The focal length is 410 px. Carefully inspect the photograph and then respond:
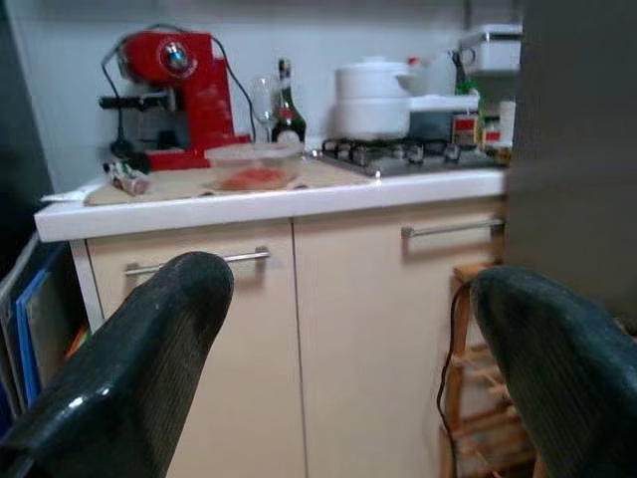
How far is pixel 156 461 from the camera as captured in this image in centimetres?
6.8

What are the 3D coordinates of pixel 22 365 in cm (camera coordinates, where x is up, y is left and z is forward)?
(-15.3, 35.7, 47.6)

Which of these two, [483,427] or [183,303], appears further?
[483,427]

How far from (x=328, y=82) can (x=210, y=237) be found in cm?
70.5

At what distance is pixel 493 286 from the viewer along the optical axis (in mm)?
93

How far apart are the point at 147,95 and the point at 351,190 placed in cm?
53.5

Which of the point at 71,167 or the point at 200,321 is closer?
the point at 200,321

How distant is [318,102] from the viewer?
1.133m

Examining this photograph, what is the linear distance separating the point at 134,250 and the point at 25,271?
5.96 inches

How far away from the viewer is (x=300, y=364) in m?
0.712

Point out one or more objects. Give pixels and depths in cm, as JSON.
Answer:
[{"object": "red coffee machine", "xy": [165, 94], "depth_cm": 87.2}]

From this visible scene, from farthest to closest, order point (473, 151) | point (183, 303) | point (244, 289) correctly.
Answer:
point (473, 151) > point (244, 289) > point (183, 303)

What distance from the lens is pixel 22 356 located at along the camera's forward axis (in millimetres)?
468

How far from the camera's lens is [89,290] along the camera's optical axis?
0.568 m

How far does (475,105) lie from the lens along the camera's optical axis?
3.196 feet

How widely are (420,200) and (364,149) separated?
0.750ft

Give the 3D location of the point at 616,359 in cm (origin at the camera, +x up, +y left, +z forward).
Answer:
(-1.8, -4.4, 6.0)

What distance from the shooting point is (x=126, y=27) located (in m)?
0.931
